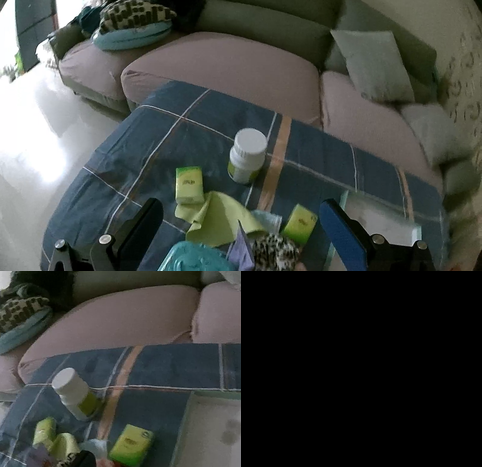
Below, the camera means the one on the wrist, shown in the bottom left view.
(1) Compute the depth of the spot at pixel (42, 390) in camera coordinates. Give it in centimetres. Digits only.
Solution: 48.3
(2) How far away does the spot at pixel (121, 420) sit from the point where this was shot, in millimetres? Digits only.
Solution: 327
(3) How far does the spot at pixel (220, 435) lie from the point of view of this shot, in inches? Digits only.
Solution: 9.2
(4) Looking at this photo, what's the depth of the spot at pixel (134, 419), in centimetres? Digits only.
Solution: 31.7
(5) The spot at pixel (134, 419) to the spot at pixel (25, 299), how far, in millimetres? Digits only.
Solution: 1011
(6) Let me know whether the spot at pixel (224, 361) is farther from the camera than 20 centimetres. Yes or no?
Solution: yes
